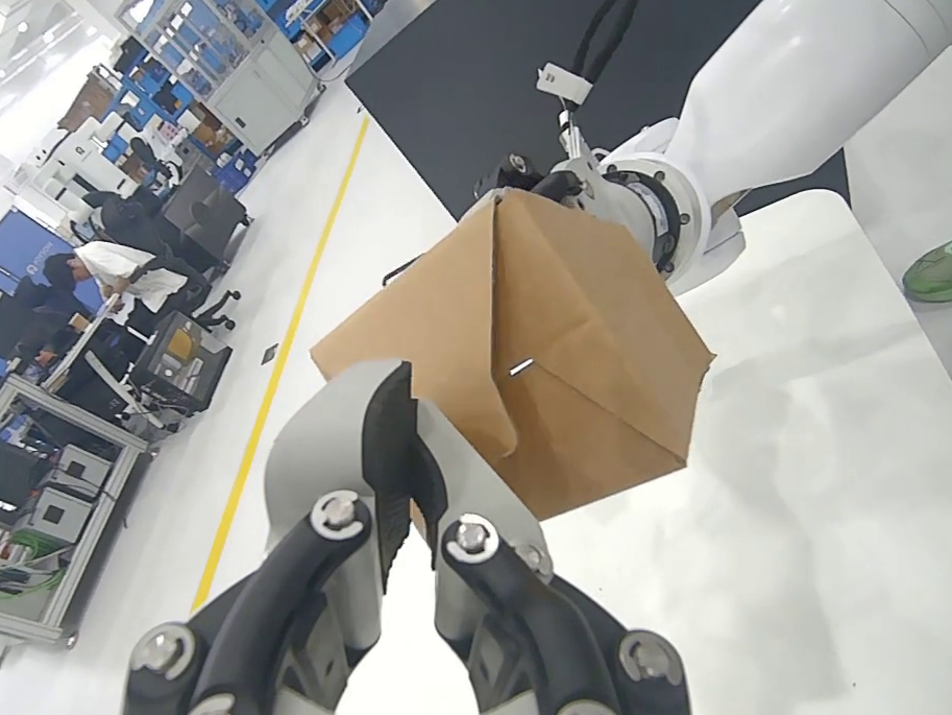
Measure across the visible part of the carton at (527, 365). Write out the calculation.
Real span ~ 8.4 cm
Edges: (428, 250), (633, 486)
Span in pixels = sqrt((633 - 428)**2 + (486 - 250)**2) = 313 px
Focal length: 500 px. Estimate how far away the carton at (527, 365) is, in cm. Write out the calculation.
Depth = focal length * real span / span in pixels = 500 * 8.4 / 313 = 13.4 cm
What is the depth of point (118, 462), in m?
2.94
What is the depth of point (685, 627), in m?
0.34
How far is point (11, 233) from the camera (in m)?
4.88
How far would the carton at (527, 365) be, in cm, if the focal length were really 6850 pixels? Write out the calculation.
Depth = focal length * real span / span in pixels = 6850 * 8.4 / 313 = 183.8 cm
